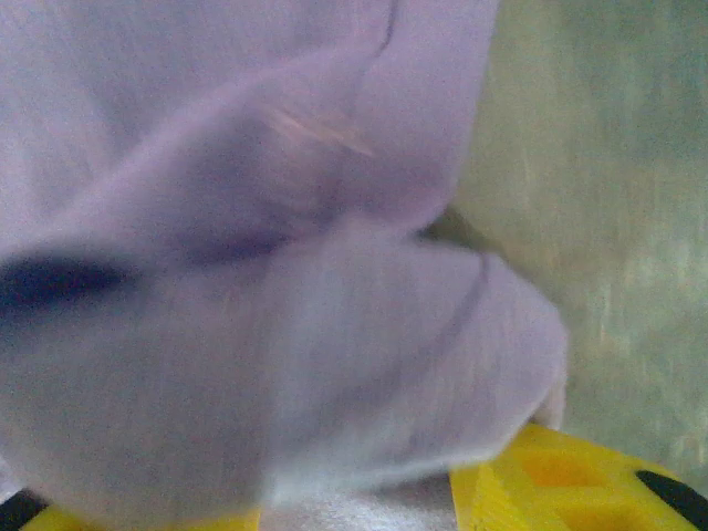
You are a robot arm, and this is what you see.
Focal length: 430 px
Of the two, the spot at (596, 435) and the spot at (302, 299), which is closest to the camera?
the spot at (302, 299)
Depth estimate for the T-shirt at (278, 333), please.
about 2.8 inches
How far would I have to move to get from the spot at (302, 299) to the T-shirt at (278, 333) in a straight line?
about 0.3 inches
